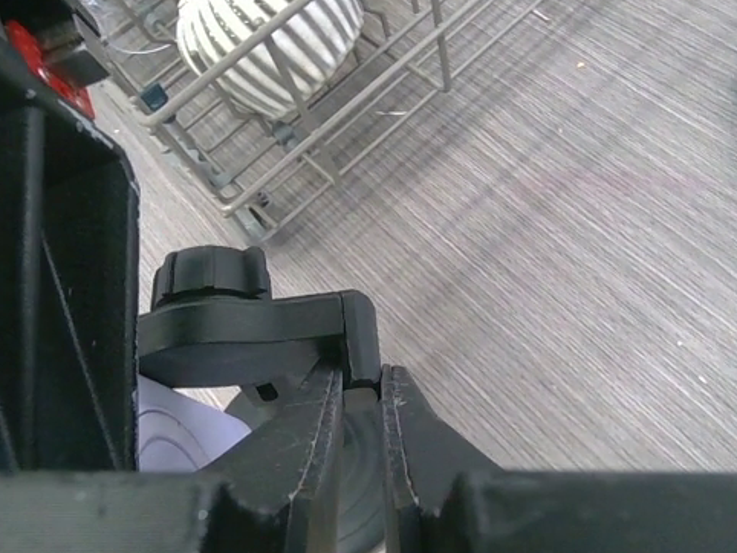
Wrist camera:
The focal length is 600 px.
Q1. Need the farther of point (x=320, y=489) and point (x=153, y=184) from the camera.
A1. Point (x=153, y=184).

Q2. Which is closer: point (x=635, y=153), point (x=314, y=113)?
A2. Point (x=635, y=153).

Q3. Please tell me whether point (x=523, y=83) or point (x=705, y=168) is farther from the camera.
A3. Point (x=523, y=83).

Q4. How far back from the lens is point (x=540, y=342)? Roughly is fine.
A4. 33 cm.

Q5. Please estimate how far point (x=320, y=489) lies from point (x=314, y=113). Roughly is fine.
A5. 38 cm.

